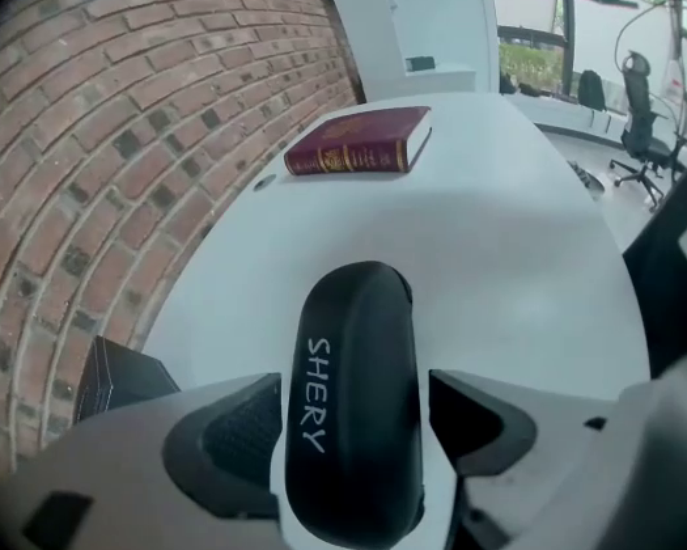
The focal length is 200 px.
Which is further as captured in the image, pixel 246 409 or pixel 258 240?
pixel 258 240

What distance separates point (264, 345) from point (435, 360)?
146mm

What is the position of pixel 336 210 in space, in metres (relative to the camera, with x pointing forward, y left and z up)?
(0.242, 0.009, 0.082)

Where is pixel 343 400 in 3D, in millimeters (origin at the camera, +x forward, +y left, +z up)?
(84, 1, -59)

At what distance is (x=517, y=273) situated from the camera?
0.122 metres

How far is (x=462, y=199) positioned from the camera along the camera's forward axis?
0.591ft

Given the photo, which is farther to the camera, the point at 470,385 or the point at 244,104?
the point at 244,104

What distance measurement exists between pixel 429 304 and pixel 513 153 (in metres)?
0.260

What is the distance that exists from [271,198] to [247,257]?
13.6cm

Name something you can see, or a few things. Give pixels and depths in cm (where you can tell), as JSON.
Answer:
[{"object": "black glasses case", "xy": [352, 396]}, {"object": "dark red book", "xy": [360, 146], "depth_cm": 23.3}]

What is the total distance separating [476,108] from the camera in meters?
0.305

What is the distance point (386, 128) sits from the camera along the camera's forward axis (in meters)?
0.233

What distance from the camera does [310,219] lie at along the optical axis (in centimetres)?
25.0

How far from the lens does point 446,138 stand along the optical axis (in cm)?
25.9

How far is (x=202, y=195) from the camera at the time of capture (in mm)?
348

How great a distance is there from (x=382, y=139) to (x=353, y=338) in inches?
9.43

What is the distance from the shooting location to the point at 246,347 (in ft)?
0.589

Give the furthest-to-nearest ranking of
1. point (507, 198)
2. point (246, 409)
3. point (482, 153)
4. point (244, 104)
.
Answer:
point (244, 104), point (482, 153), point (507, 198), point (246, 409)
